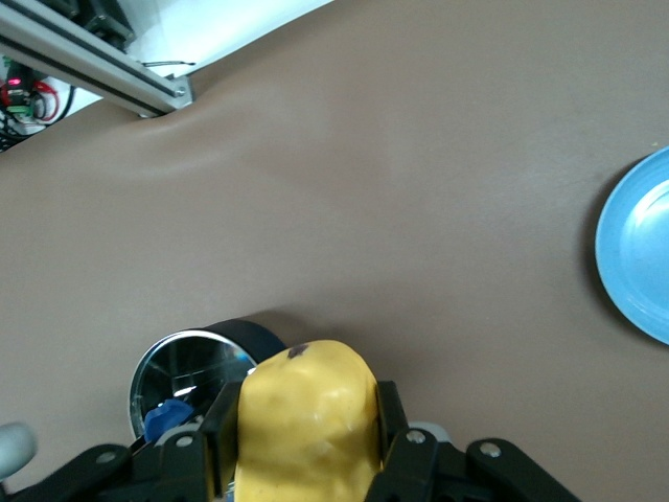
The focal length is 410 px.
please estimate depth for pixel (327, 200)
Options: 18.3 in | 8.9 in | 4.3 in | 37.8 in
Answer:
18.3 in
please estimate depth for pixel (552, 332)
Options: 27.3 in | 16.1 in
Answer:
16.1 in
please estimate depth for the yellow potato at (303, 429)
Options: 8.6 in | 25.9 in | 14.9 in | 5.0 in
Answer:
5.0 in
